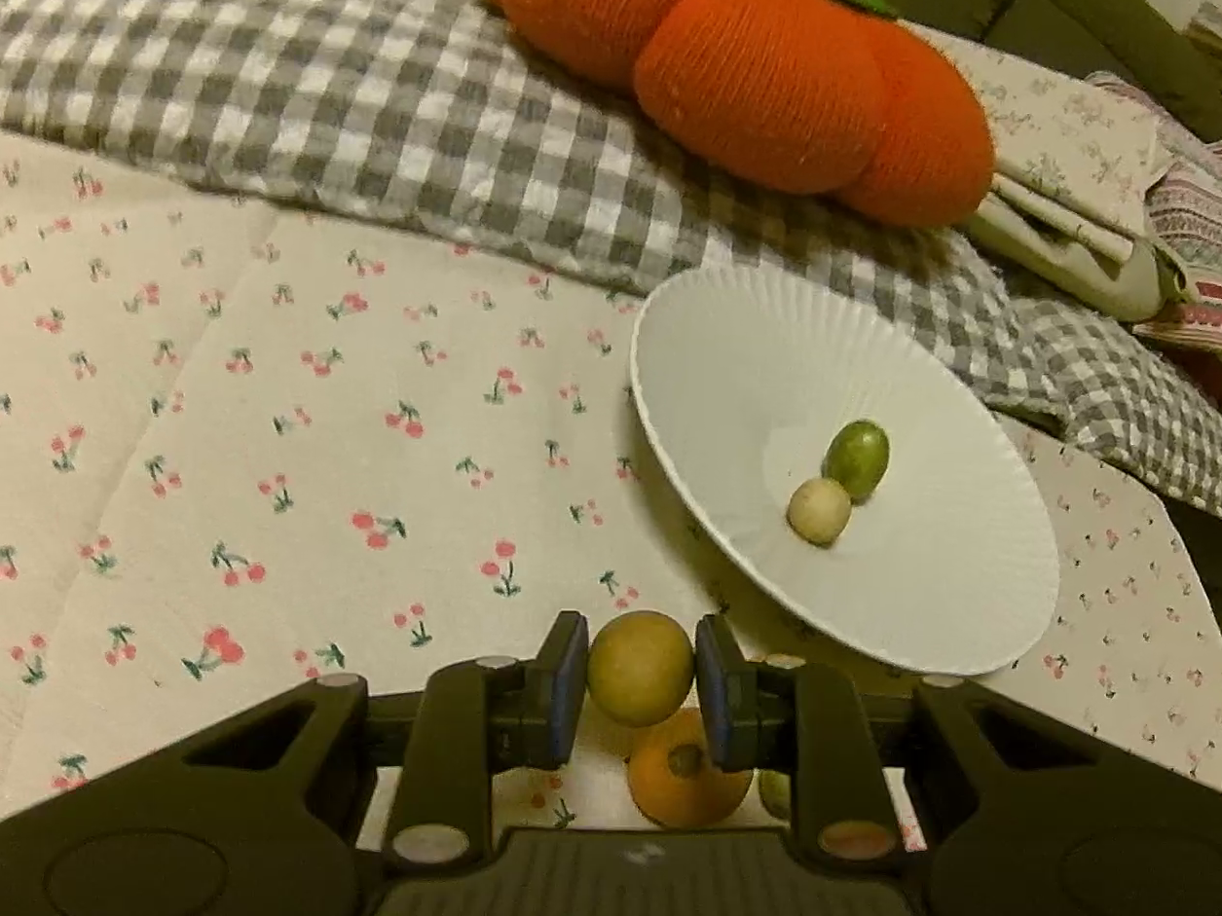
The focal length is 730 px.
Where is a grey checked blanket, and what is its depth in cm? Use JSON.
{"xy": [336, 66], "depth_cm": 28.3}
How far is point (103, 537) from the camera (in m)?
0.168
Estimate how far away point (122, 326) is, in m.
0.215
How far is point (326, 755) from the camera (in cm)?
7.2
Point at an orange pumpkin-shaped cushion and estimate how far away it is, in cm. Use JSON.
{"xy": [800, 92], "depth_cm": 30.2}
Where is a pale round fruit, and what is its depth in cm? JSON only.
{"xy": [639, 659], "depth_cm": 14.8}
